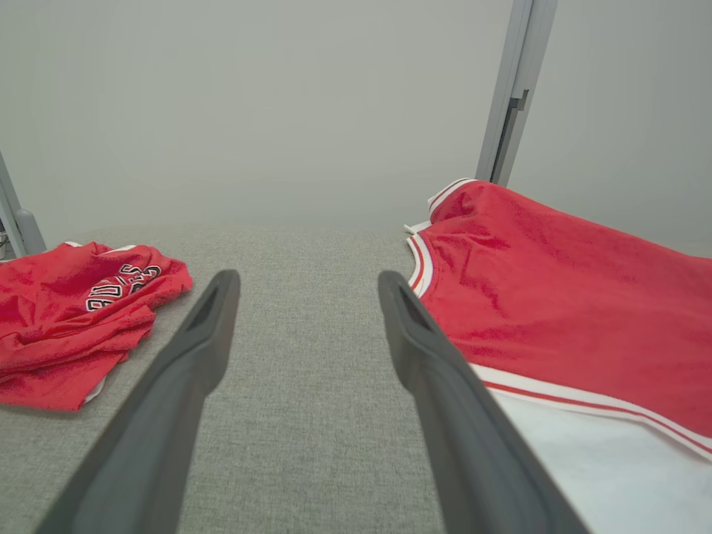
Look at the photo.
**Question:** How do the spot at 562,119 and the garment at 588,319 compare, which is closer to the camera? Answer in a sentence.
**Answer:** Measured from the camera, the closer of the spot at 562,119 and the garment at 588,319 is the garment at 588,319.

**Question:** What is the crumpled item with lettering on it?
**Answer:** A red jersey

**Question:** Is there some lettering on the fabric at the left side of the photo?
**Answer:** Yes, there is lettering on the fabric at the left.

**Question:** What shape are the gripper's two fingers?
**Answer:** Long and narrow with rounded tips

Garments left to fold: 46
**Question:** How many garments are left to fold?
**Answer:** 46 garments

